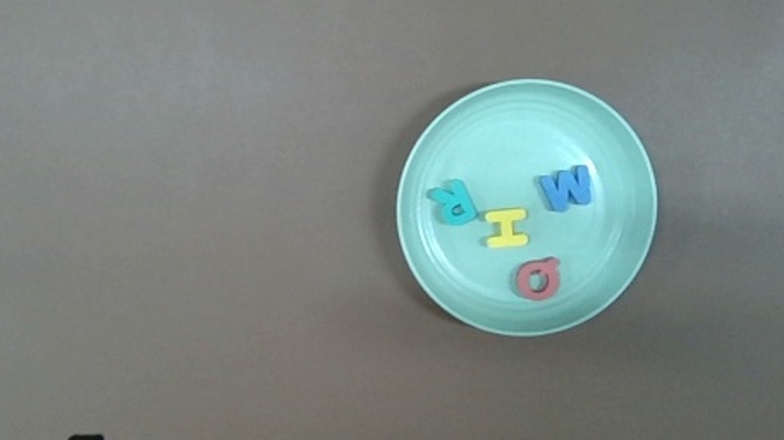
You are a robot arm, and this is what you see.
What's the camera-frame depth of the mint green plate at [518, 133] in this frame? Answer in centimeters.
Approx. 52.5cm
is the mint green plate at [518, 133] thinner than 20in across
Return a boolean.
True
